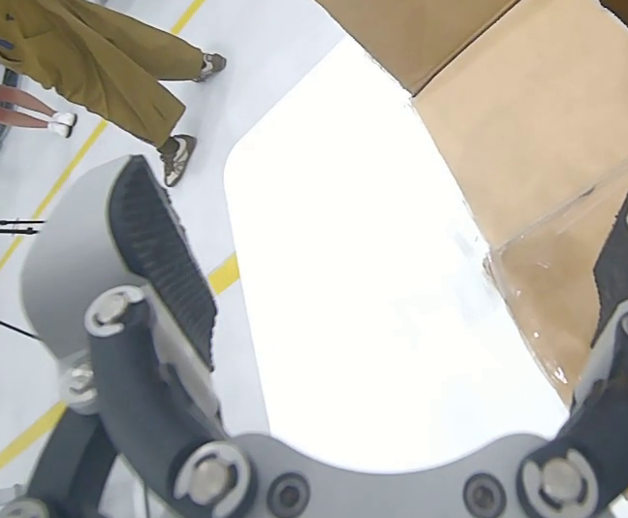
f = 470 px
Query: Please report the distance between the lens and pixel (53, 392). Roughly is fine.
Result: 2.6 m
Query: Of the two, pixel (88, 408) and pixel (208, 6), which one is farther back?
Result: Pixel (208, 6)
Query: how much further is pixel (199, 211) than pixel (145, 300) from the cam
Roughly is fine.
Result: 1.9 m
Query: Depth estimate for pixel (49, 74), please. Roughly is fine.
Result: 1.5 m
Query: What's the range from the camera to pixel (322, 207)? Roughly is fine.
Result: 0.6 m
